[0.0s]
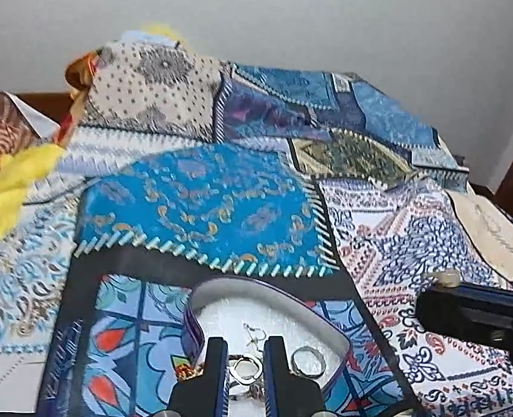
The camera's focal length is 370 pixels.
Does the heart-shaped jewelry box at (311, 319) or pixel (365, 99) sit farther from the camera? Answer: Probably pixel (365, 99).
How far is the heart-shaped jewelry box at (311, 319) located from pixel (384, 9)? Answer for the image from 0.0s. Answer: My estimate is 63.0 in.
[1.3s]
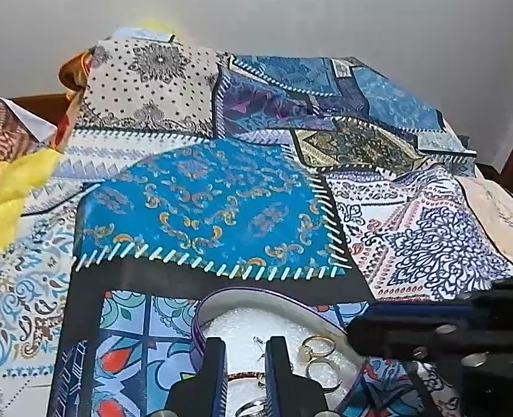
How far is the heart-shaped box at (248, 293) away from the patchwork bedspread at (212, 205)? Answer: Just about 4.8 in.
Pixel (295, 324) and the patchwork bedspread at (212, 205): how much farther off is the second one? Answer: 4.3 in more distance.
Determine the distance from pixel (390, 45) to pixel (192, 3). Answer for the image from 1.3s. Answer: Around 34.8 in, point to point.
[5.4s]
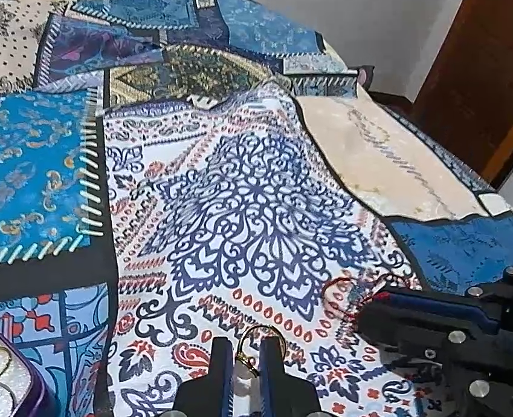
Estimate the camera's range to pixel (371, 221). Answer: I'd estimate 8.4 in.
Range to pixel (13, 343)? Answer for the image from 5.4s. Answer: About 5.8 in.
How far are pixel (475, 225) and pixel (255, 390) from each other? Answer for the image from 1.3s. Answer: Just about 10.7 in.
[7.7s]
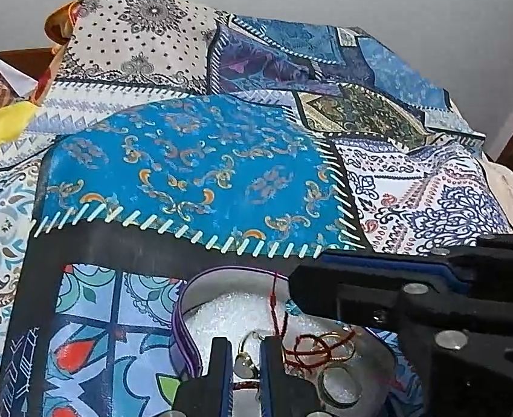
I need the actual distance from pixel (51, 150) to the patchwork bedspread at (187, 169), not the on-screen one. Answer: Approximately 3.9 in.
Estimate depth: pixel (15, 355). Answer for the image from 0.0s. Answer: 7.7 in.
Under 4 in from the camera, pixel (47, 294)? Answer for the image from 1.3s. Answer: No
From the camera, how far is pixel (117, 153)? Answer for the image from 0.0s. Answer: Looks like 20.4 in.
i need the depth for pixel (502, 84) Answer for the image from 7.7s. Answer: 67.4 in, roughly.
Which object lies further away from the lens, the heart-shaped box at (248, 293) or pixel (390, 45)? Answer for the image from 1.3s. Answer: I'd go with pixel (390, 45).
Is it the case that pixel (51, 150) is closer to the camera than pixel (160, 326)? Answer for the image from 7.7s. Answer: No
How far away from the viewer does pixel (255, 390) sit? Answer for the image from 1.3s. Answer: The camera is 6.7 in from pixel (255, 390).
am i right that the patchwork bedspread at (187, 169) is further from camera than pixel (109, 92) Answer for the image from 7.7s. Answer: No
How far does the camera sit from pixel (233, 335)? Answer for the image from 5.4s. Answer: It's roughly 5.6 in from the lens.
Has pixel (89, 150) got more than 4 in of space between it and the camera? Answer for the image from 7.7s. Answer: Yes
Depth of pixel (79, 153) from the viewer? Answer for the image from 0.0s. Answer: I'd say 19.6 in.
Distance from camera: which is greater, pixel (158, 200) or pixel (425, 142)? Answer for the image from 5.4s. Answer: Pixel (425, 142), by depth.
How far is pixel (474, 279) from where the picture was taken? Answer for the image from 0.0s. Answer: Approximately 10.7 in.
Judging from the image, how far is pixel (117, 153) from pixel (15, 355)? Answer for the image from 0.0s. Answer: About 14.6 in, straight-line.
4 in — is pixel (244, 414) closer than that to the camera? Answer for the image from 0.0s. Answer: No
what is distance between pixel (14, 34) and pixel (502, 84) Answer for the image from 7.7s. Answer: Around 94.7 in.
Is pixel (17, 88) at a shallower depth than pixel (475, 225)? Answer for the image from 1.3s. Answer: No
